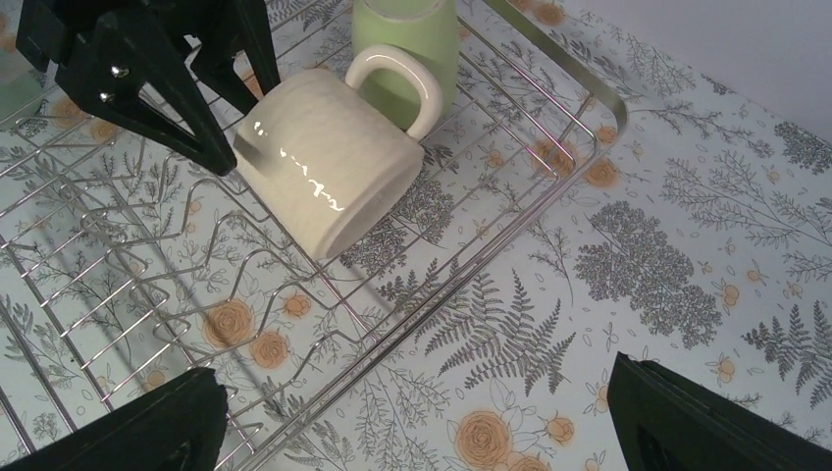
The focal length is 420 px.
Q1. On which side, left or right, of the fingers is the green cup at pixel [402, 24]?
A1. left

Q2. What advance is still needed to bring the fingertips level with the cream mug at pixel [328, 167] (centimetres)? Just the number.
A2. 15.7

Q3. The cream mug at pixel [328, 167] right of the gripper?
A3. No

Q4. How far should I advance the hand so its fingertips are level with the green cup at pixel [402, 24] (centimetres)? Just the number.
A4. 21.8

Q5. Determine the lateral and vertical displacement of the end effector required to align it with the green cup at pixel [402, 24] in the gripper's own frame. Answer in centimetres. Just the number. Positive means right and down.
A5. [-1.7, -8.1]

